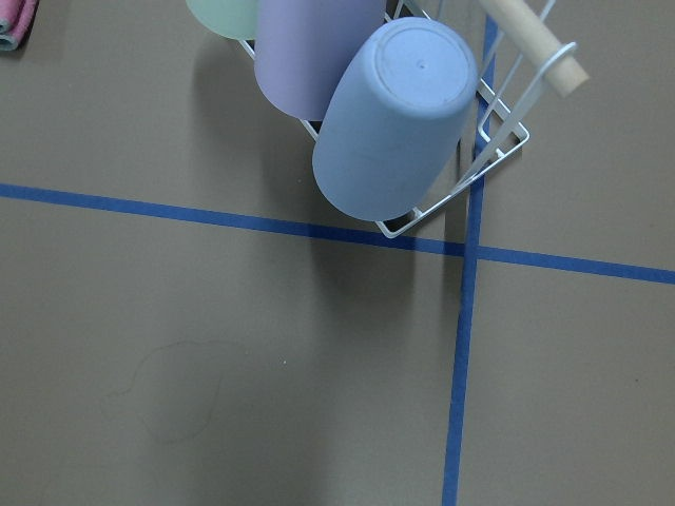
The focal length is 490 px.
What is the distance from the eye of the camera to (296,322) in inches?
13.98

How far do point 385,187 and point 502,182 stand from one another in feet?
0.512

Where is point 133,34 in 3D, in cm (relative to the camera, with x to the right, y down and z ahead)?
(-16.5, -17.5, 39.2)

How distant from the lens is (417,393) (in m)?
0.348

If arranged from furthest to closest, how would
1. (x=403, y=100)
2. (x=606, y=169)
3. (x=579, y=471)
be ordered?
(x=606, y=169) → (x=579, y=471) → (x=403, y=100)

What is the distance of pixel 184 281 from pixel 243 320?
0.173ft

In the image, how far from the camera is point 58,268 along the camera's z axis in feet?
1.177

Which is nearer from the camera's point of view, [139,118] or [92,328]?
[92,328]

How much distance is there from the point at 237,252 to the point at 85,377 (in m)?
0.139

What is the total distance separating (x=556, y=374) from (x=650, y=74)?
0.254 metres

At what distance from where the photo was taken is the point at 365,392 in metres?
0.347

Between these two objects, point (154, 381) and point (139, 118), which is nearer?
point (154, 381)

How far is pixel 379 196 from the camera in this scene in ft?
0.873

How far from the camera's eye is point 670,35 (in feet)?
1.301

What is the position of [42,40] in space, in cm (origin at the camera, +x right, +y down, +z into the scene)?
(-23.8, -17.0, 39.0)

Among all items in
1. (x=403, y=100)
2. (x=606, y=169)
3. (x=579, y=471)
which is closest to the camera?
(x=403, y=100)

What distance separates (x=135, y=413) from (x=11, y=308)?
12.1 centimetres

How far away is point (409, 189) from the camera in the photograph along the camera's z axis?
0.261 metres

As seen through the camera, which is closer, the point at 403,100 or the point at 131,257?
the point at 403,100

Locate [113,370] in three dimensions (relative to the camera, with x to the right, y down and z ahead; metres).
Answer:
(-0.160, 0.085, 0.347)

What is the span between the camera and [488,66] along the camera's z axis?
0.387 metres

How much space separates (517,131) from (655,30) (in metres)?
0.152

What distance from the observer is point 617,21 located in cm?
39.8
